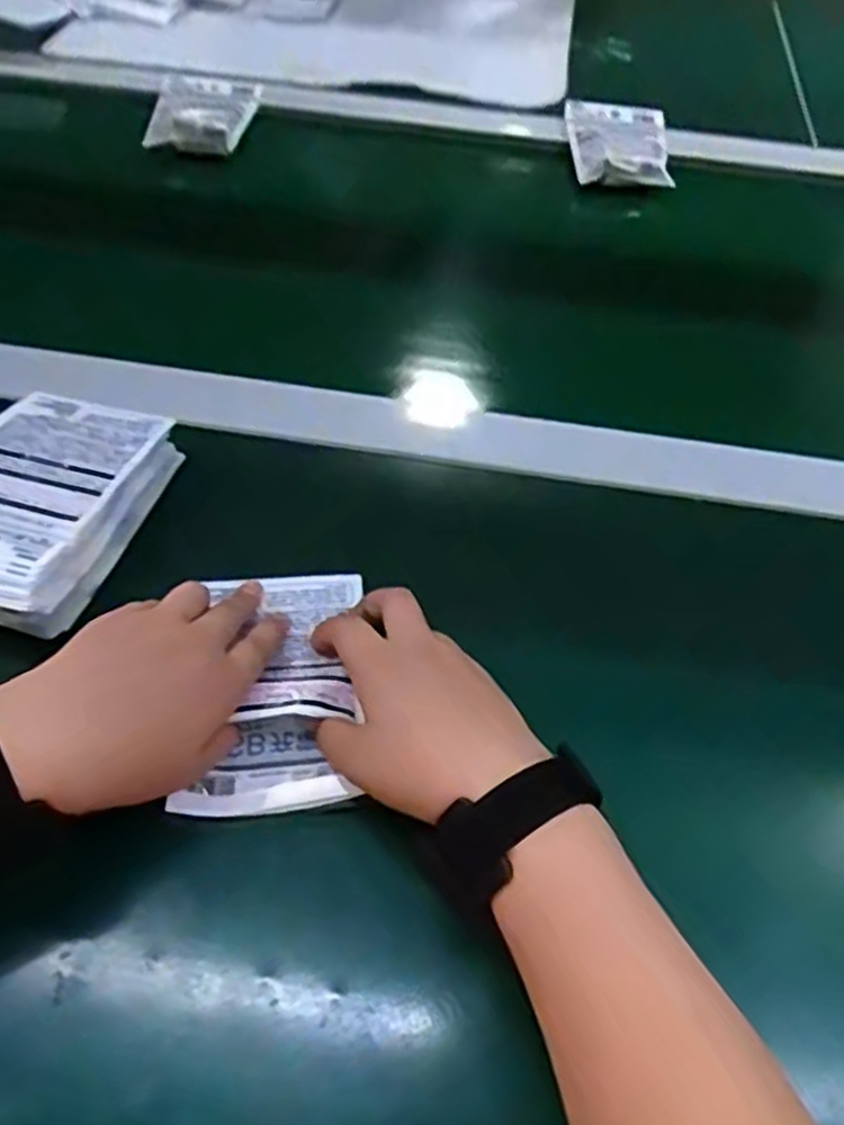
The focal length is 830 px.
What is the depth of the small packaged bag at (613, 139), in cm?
81.5
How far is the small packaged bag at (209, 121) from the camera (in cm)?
83.1
